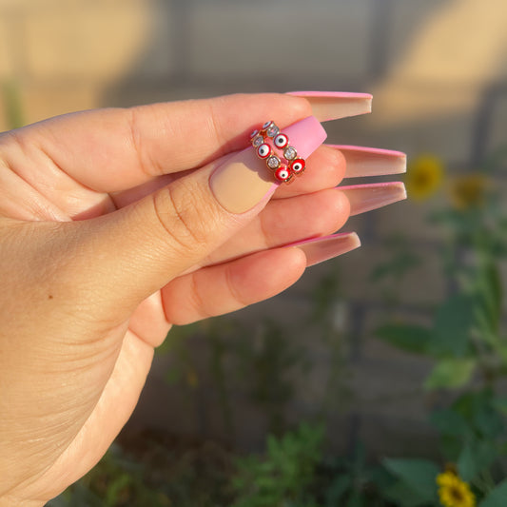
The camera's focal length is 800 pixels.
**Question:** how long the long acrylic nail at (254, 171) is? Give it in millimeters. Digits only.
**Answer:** 35

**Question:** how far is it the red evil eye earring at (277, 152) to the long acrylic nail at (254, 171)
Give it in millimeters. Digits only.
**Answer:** 8

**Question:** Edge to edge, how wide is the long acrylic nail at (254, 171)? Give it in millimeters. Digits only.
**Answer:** 14

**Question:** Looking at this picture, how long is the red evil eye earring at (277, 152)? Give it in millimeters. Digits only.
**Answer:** 16

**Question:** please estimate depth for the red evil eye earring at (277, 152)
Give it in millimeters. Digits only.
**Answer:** 217

